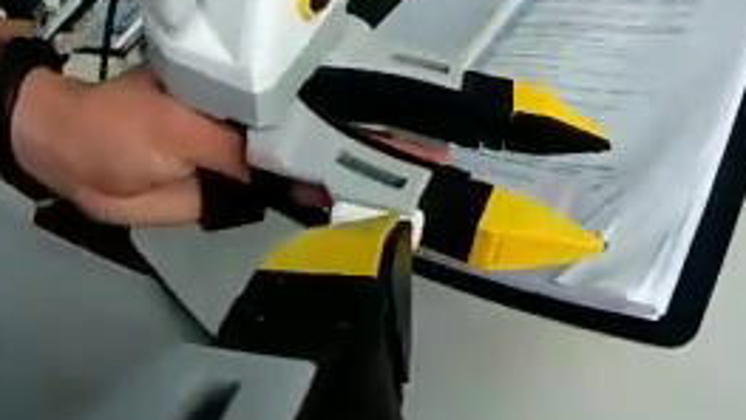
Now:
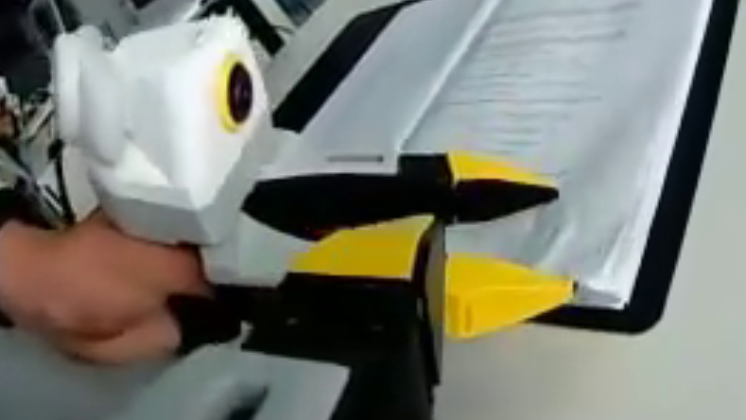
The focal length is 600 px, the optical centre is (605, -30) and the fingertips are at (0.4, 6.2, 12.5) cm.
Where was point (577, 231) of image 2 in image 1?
[617, 237]
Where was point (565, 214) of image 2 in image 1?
[607, 216]
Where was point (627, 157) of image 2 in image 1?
[676, 161]
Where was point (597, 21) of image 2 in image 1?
[649, 12]
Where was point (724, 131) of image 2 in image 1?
out of view
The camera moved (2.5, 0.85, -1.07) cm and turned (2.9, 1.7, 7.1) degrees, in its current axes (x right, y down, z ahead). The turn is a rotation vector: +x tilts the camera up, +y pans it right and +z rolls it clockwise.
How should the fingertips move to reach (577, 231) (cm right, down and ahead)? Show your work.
Match in image 1: (617, 237)
Lens distortion: too large to triangulate
Depth by eye: about 23.1 cm
Right of the camera: about -1.2 cm
Down from the camera: about 10.7 cm
Offset = (right, down, depth) - fingertips = (-1.2, 10.7, 23.1) - (0.4, 6.2, 12.5) = (-1.6, 4.5, 10.6) cm
Would the fingertips close on that exact spot? no
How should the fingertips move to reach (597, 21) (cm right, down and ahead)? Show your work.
Match in image 1: (649, 12)
Lens distortion: small
Without the rotation = (649, 12) rotated by (-2.9, -1.7, -7.1) degrees = (638, 38)
Disparity in x = 638 - 597 = 41 px
Pixels from centre = 638 - 605 = 33 px
Depth = (focal length * move right - pixels from centre * move ahead) / disparity = (600 * 2.5 - 33 * (-1.07)) / 41 = (1500 - (-35.31)) / 41 = 1535.31 / 41 = 37.4 cm
Right of the camera = (x - centre x) * depth / focal length = (597 - 605) * 37.4 / 600 = -0.5 cm
Down from the camera = (y - centre y) * depth / focal length = (21 - (-30)) * 37.4 / 600 = 3.2 cm
Offset = (right, down, depth) - fingertips = (-0.5, 3.2, 37.4) - (0.4, 6.2, 12.5) = (-0.9, -3.0, 24.9) cm
Would the fingertips close on that exact spot? no
